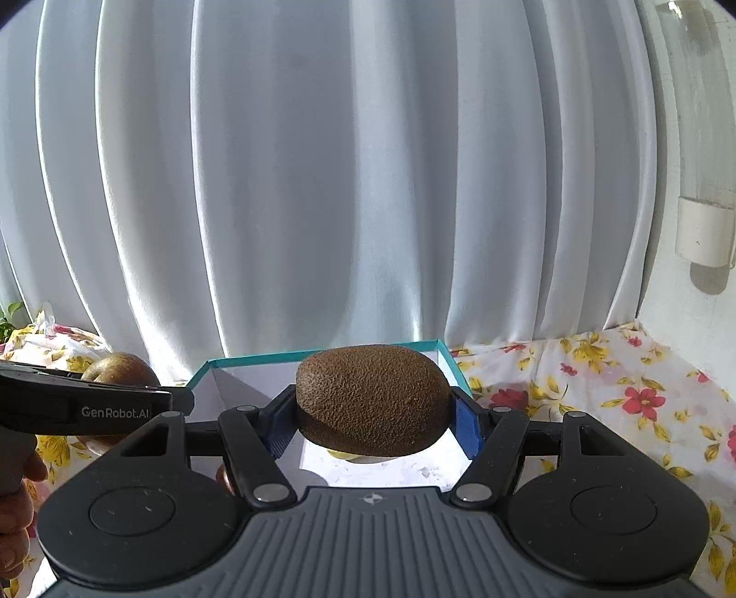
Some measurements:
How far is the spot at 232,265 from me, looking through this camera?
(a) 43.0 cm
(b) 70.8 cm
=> a
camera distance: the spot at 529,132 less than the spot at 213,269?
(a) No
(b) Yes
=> b
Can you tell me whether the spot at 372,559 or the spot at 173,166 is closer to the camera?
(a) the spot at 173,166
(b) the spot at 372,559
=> b
